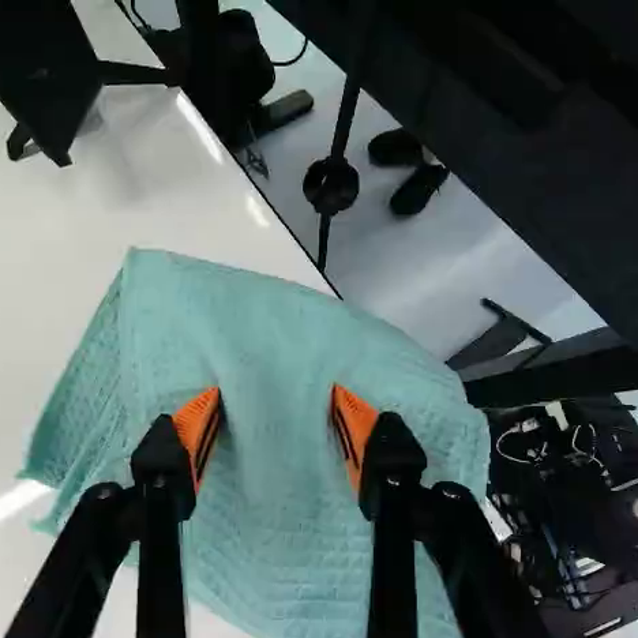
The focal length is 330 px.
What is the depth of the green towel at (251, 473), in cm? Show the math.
Real size ≈ 18.5 cm
Opposite edges: (190, 592), (341, 302)
Apparent size = √((341 - 190)² + (592 - 302)²) = 327 px
Distance from the camera = focal length · real size / apparent size = 330 · 18.5 / 327 = 18.7 cm
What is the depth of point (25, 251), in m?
0.24
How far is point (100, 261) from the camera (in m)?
0.24
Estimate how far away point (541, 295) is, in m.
1.07
